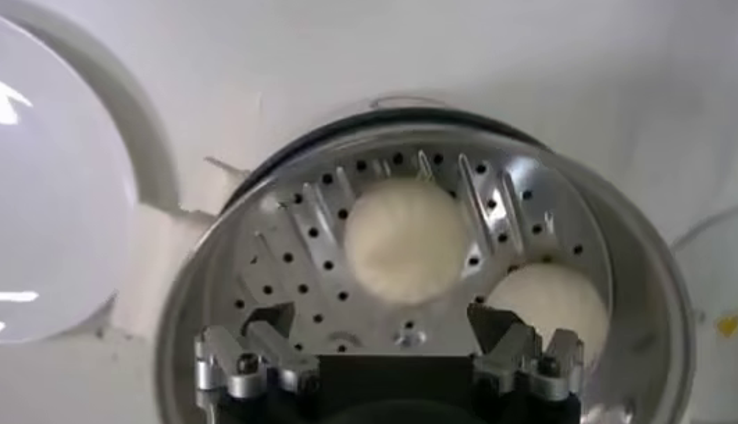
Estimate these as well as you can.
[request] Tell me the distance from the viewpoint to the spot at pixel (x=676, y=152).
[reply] 443 millimeters
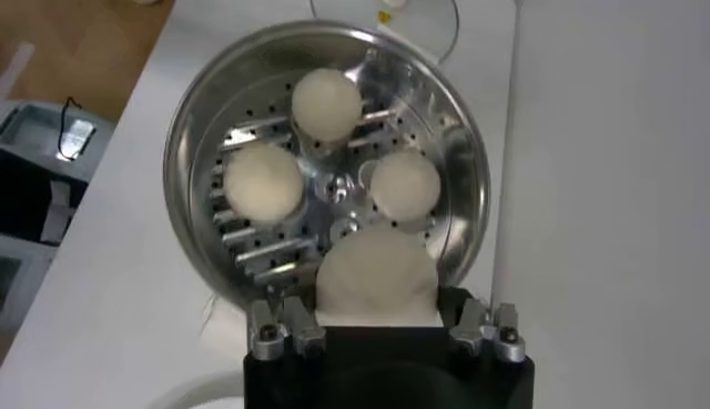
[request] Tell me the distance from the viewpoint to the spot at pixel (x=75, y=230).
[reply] 453 millimeters
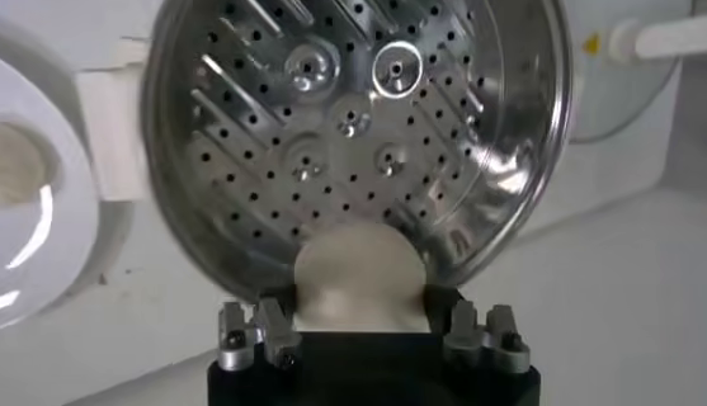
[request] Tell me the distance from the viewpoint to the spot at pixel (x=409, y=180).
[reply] 371 millimeters
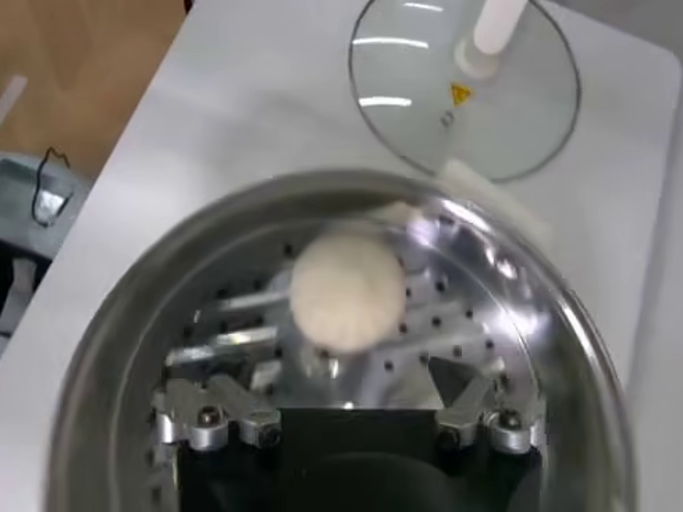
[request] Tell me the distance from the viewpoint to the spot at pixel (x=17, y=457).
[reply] 390 millimeters
